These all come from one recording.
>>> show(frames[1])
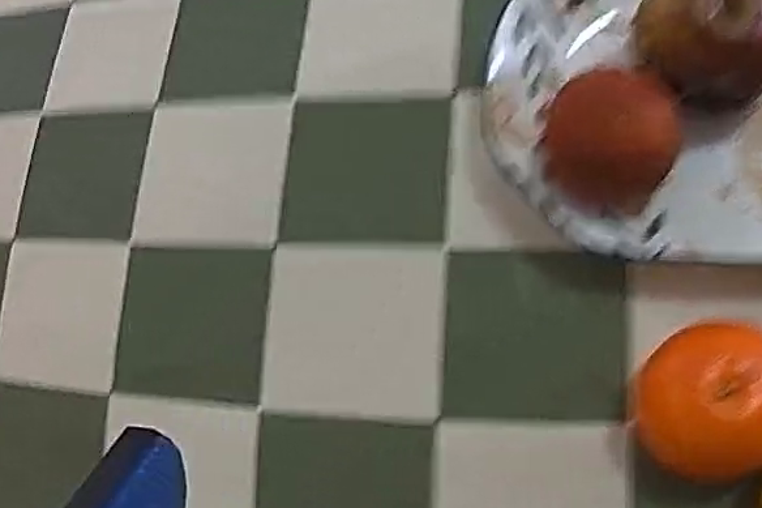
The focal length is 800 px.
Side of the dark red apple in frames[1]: right.
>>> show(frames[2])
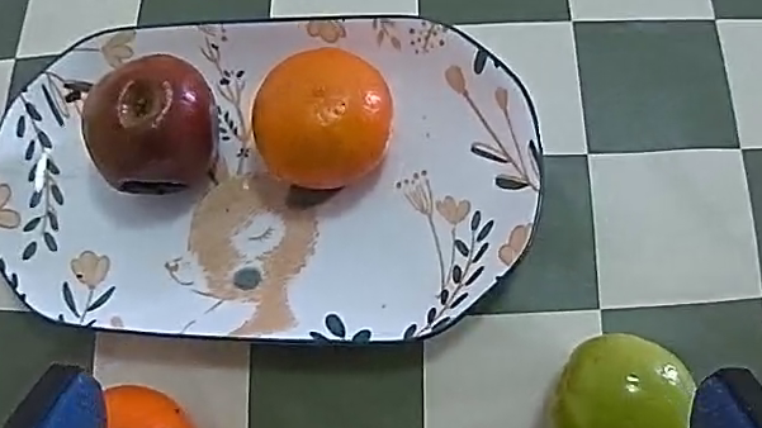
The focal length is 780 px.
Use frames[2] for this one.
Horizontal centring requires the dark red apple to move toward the right.
